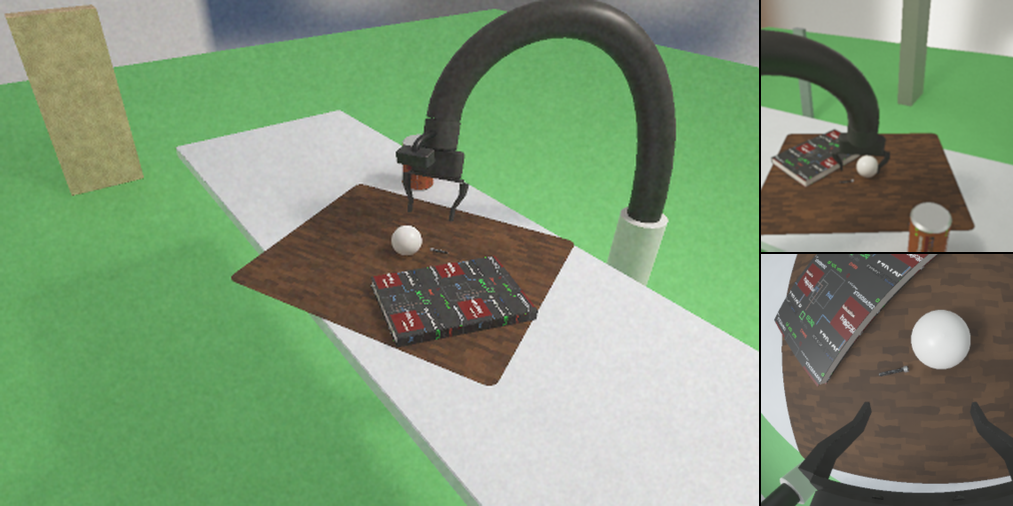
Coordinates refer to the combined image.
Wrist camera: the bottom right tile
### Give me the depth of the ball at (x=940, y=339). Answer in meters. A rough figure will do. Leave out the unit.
0.11

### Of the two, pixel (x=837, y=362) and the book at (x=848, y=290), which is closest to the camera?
book at (x=848, y=290)

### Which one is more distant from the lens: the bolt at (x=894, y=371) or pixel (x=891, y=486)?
pixel (x=891, y=486)

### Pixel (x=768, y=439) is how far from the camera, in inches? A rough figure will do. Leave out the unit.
59

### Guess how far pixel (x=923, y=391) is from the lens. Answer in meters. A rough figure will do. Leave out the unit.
0.18

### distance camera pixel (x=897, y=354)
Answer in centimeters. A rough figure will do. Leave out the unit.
18

